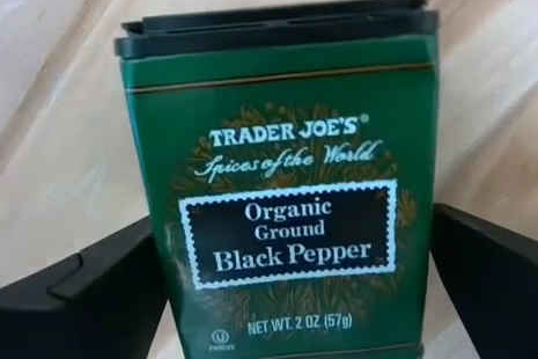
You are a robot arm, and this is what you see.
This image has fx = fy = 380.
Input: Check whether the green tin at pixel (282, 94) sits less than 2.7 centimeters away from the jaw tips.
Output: nope
